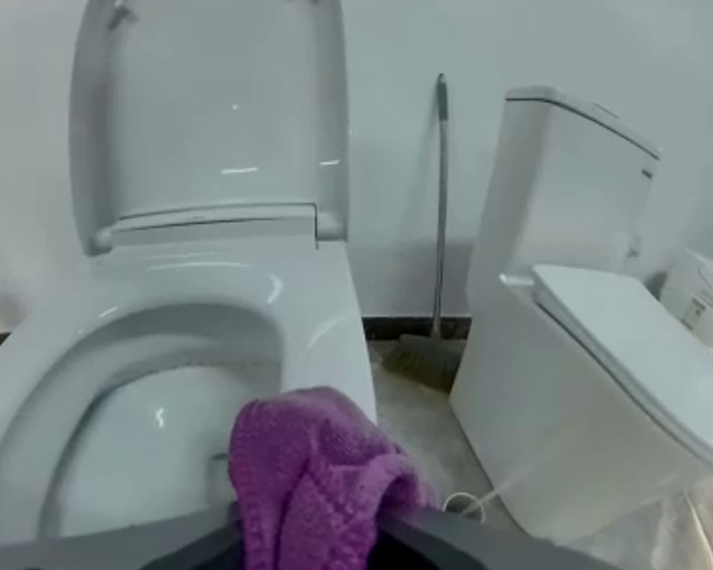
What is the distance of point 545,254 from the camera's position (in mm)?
531

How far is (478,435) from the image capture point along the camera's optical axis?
0.607 meters

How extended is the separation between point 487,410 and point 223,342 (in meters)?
0.550

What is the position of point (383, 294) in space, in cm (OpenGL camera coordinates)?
(8.8, -3.0, -95.5)

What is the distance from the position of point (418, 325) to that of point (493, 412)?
0.483m

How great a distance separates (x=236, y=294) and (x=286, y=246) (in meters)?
0.113

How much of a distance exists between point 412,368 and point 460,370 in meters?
0.190

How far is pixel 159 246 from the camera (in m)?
0.364

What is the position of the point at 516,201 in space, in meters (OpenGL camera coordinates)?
(0.284, 0.154, -0.504)

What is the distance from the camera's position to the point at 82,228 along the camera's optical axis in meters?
0.329

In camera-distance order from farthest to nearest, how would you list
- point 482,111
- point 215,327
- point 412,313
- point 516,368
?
point 412,313 > point 482,111 > point 516,368 > point 215,327

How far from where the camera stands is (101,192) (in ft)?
1.151

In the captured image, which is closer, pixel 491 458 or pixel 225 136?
pixel 225 136

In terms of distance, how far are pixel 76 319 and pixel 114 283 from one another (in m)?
0.070

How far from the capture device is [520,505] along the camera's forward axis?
1.430 ft

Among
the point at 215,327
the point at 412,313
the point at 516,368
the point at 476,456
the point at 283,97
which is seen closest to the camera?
the point at 215,327

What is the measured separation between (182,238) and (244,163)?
14.1 centimetres

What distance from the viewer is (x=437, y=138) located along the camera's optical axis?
763 millimetres

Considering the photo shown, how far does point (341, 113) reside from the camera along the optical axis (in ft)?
1.248

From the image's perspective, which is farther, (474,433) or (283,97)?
(474,433)

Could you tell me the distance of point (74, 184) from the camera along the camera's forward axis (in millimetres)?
309

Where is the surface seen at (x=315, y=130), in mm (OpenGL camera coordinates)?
(-53, 224, -410)

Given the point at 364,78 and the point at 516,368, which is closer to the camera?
the point at 516,368
